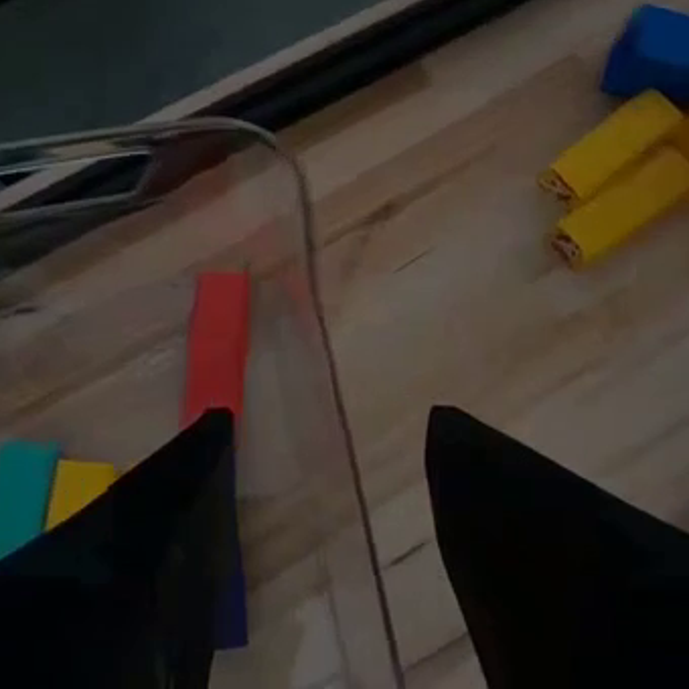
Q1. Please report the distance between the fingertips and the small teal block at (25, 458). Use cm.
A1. 19.9 cm in a straight line.

